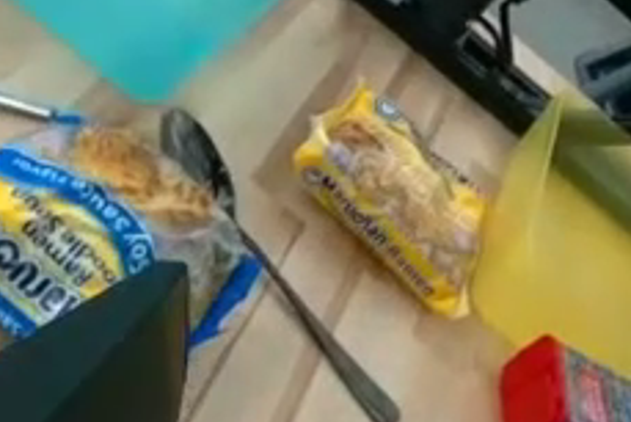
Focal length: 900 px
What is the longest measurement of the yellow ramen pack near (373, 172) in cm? 13.0 cm
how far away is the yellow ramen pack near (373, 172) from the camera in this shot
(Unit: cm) 53.6 cm
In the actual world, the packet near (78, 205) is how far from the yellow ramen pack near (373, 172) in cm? 19.9 cm
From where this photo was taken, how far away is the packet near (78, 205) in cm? 38.6 cm
